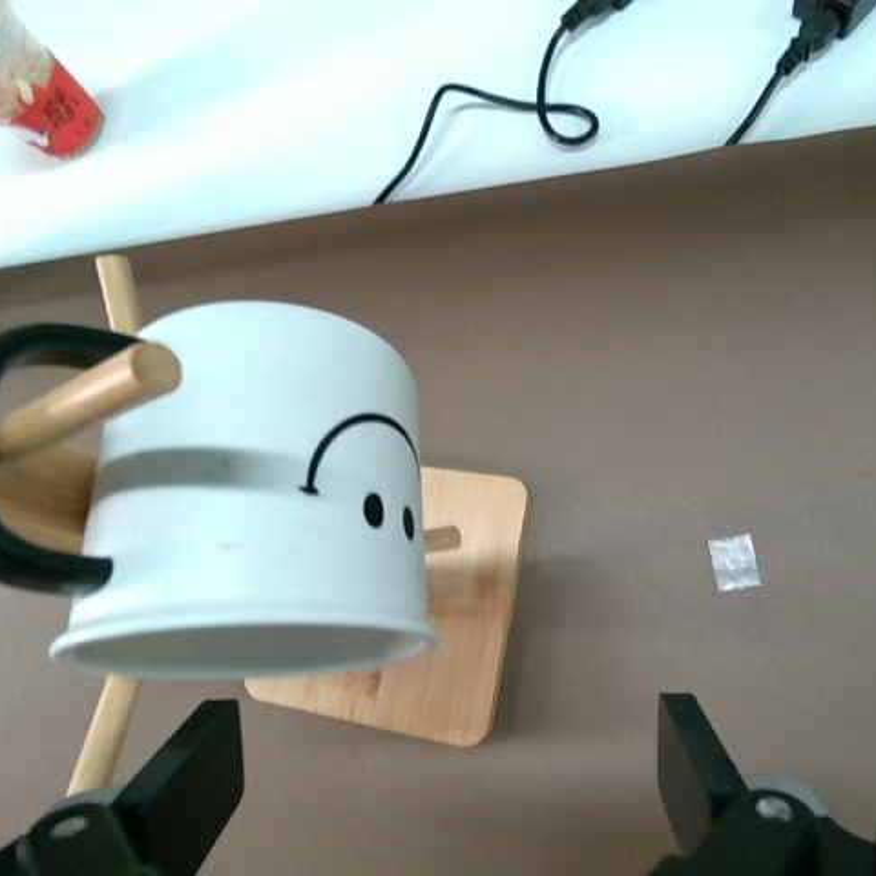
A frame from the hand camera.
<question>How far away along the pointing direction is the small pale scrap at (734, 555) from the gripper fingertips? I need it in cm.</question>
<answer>Projected onto the approach axis, the distance from the fingertips to the small pale scrap at (734, 555) comes to 24cm.</answer>
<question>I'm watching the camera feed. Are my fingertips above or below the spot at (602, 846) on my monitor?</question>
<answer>In the image, the fingertips are above the spot at (602, 846).</answer>
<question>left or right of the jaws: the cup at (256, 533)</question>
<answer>To line up with the cup at (256, 533), the gripper must shift left.</answer>
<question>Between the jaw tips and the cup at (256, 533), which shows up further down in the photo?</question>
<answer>The jaw tips are further down in the photo.</answer>
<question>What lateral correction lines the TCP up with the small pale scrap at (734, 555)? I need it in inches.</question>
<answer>The lateral move that lines the hand up with the small pale scrap at (734, 555) is 6in right.</answer>
